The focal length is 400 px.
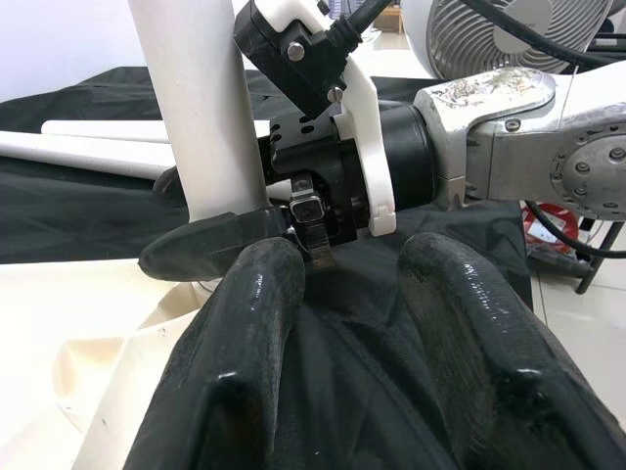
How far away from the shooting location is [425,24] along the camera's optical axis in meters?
0.502

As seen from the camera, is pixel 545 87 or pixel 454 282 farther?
pixel 545 87

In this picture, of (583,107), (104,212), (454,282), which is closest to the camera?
(454,282)

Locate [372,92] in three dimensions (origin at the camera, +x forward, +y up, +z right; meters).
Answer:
(0.137, 0.049, 0.021)

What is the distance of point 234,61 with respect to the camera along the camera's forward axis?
5.63 inches

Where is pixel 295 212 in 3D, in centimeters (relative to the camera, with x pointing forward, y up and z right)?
(15.1, 0.8, -0.6)

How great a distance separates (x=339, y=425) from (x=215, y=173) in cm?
11.0

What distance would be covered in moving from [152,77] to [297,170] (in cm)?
6.2

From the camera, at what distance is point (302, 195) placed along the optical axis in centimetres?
15.0

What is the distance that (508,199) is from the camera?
0.168 m

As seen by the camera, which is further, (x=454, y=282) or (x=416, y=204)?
(x=416, y=204)

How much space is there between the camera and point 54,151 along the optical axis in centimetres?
33.2

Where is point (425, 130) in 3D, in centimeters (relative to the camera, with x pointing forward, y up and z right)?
(16.0, 4.2, 4.6)

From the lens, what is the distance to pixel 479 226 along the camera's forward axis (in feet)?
0.864

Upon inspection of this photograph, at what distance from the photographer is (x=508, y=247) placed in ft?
0.814

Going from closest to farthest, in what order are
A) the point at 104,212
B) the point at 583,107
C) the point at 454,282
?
the point at 454,282 → the point at 583,107 → the point at 104,212

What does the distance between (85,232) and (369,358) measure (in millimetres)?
200

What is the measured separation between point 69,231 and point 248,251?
0.742 ft

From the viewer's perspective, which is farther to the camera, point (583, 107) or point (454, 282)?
point (583, 107)

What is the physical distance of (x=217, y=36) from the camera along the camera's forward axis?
13.5 cm

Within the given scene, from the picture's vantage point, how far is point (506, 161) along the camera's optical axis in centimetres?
15.6

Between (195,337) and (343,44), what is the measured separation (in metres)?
0.101

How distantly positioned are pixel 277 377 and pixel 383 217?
0.099 meters
